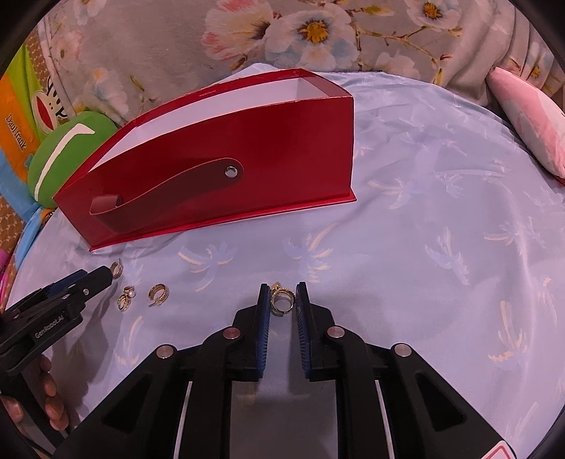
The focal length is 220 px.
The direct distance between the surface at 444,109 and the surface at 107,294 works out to 0.610 m.
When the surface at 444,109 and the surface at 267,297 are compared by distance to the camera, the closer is the surface at 267,297.
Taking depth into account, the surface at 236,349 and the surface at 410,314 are 0.100 m apart.
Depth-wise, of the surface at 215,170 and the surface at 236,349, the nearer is the surface at 236,349.
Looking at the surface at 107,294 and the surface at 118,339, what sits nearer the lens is the surface at 118,339.
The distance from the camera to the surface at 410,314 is 0.110 m.
